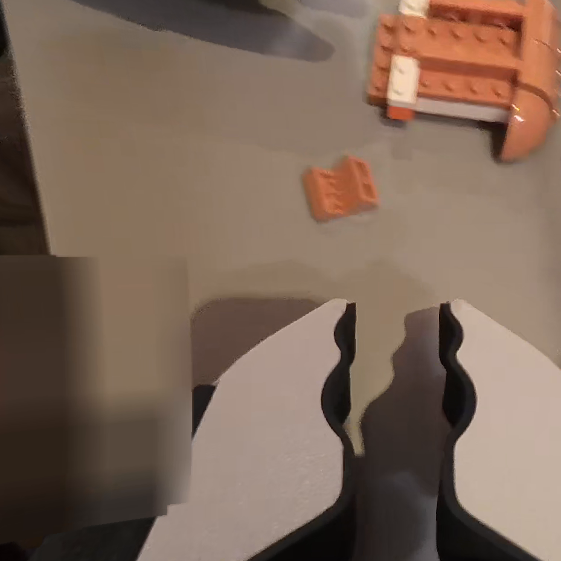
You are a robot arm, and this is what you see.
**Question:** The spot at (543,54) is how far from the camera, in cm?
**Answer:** approx. 15 centimetres

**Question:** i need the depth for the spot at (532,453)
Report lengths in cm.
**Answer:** approx. 7 centimetres

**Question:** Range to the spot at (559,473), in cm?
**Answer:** approx. 7 centimetres

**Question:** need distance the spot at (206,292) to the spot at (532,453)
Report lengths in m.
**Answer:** approx. 0.12 metres

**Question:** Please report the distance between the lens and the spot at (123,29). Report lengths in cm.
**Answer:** approx. 21 centimetres

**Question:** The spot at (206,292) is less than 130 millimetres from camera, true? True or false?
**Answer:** false

